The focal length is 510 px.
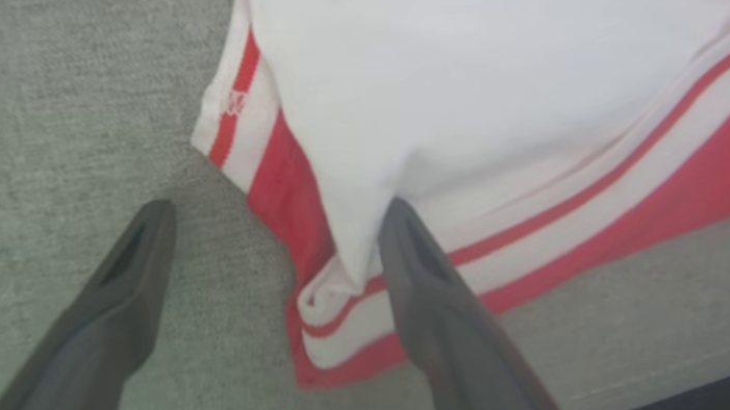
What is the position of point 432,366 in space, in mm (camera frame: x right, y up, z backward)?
(10, -24, -81)

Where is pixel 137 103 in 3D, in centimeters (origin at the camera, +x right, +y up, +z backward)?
(-4.9, 2.2, -10.6)

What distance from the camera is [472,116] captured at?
0.381 ft

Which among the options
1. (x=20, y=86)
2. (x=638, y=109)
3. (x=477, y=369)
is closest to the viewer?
(x=477, y=369)

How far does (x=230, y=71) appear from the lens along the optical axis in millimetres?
108

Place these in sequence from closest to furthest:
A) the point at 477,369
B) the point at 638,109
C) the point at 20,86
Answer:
the point at 477,369, the point at 20,86, the point at 638,109

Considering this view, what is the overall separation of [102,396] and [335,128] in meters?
0.07

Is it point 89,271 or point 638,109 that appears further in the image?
point 638,109

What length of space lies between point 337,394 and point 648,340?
0.09 meters

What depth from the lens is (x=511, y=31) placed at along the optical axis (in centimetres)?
12.4

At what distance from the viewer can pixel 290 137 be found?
0.354 ft

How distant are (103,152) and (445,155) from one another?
0.07m

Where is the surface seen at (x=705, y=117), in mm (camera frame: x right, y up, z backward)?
(84, 22, -135)

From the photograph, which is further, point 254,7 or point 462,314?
point 254,7

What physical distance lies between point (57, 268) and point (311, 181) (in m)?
0.06

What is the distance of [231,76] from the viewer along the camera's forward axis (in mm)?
108

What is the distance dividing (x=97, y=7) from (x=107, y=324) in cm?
7.0

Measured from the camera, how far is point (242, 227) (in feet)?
0.37

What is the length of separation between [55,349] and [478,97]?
0.316 feet

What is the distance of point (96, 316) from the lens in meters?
0.07

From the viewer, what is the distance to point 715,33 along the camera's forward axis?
13.7 cm

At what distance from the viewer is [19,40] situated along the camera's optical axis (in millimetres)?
98

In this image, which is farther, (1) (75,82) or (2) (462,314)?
(1) (75,82)
